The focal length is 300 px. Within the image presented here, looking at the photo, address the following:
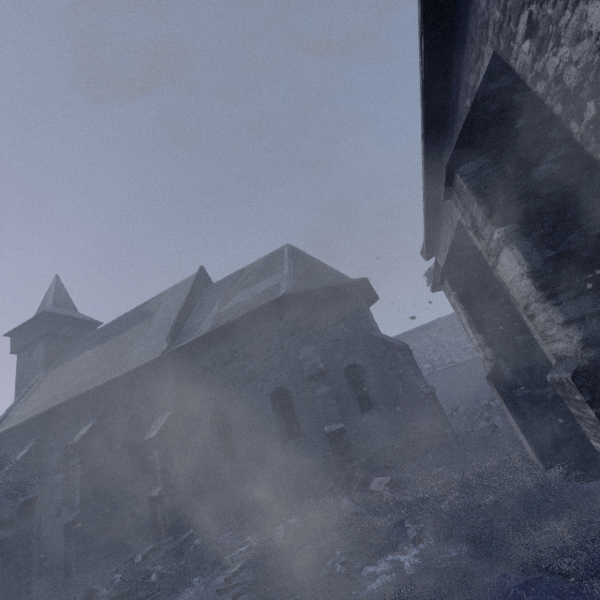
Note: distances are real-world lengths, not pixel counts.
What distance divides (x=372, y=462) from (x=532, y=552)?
7.13m

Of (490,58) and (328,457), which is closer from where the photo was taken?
(490,58)

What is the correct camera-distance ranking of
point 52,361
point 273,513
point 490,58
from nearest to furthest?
point 490,58
point 273,513
point 52,361

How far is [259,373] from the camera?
11906 mm

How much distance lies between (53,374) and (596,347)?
25.1 metres

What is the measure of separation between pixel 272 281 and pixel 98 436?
34.3ft

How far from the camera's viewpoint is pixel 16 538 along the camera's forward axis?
27.0 ft

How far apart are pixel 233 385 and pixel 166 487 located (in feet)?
13.4

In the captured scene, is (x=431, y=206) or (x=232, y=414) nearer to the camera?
(x=431, y=206)

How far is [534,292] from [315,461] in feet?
30.9

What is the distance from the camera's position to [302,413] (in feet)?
35.7

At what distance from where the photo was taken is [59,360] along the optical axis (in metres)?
21.0

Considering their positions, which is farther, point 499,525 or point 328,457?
point 328,457

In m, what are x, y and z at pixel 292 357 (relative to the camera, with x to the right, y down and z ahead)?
(-0.27, 2.22, 11.53)

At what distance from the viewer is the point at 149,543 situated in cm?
1153

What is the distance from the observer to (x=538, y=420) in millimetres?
6113

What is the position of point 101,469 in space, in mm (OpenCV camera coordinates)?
(-8613, 7350, 13031)

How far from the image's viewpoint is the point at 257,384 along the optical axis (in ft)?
38.8

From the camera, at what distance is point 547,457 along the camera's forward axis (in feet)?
19.5

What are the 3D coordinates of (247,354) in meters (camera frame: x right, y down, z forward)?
(-2.13, 2.25, 12.30)

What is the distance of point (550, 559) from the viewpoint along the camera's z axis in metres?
3.77

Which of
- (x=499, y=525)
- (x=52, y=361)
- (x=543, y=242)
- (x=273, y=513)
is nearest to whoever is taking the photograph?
(x=543, y=242)

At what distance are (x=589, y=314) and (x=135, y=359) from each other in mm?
15935
